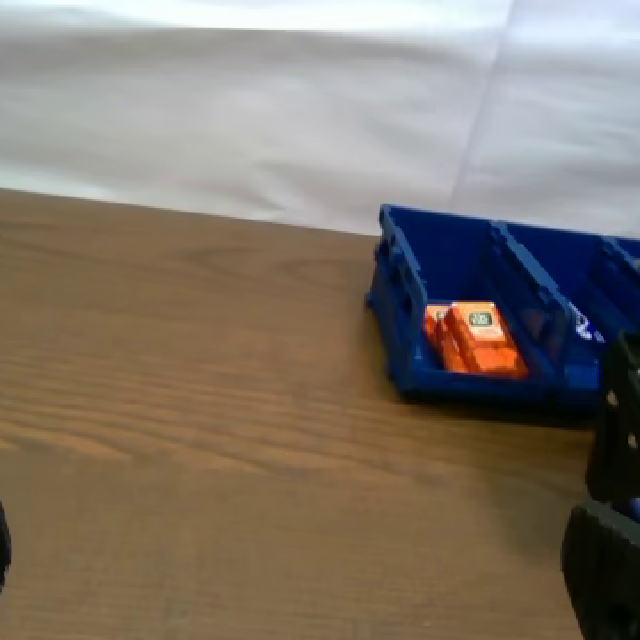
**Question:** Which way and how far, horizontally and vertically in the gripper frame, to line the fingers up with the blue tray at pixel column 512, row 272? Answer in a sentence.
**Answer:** The alignment correction needed for the blue tray at pixel column 512, row 272 in gripper coordinates is 6.2 inches to the right and 3.4 inches down.

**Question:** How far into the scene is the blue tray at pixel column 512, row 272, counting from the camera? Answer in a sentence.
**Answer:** The distance from the camera to the blue tray is 16.9 inches.

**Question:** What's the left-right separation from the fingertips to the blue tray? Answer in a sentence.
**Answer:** Measured sideways from the fingers, the position of the blue tray is 6.2 inches to the right.

